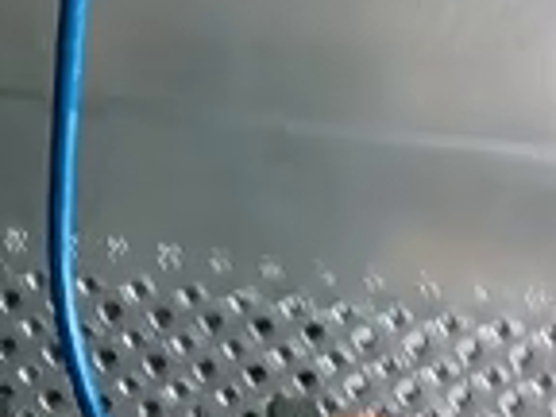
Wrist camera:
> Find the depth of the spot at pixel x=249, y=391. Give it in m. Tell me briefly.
About 0.458 m.
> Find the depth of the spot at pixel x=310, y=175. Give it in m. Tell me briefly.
About 0.441 m.
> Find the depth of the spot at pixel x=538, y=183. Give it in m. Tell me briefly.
About 0.447 m.
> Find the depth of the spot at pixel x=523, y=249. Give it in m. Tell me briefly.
About 0.452 m.
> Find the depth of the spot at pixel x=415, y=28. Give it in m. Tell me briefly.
About 0.433 m.
